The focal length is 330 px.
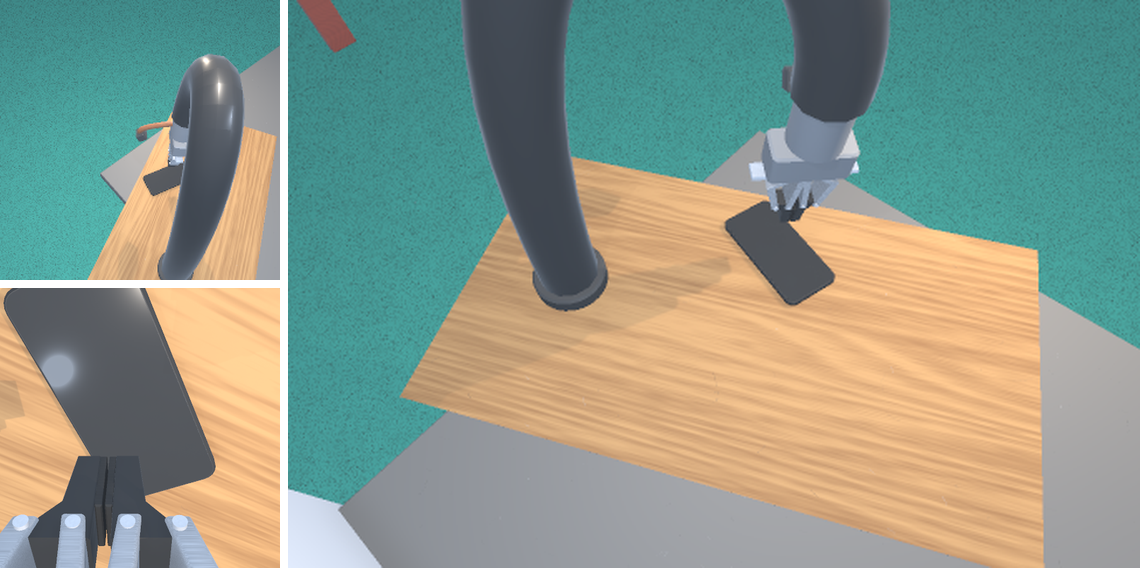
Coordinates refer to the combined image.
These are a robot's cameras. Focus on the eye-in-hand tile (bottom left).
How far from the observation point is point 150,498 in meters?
0.240

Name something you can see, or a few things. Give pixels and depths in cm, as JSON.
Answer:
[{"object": "phone", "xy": [112, 365], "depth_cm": 18.3}]

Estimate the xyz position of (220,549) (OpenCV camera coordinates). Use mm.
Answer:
(62, 94, 260)

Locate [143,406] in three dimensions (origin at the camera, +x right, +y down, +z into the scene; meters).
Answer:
(0.002, -0.012, 0.194)

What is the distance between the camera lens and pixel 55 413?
210mm

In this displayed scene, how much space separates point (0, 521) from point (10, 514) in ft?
0.042

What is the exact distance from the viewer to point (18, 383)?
202 millimetres

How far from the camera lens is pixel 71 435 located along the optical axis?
218 mm

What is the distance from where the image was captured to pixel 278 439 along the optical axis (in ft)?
0.683

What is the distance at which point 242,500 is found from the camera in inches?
9.22

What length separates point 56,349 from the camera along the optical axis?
181mm

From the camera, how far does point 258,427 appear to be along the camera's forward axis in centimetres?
20.5
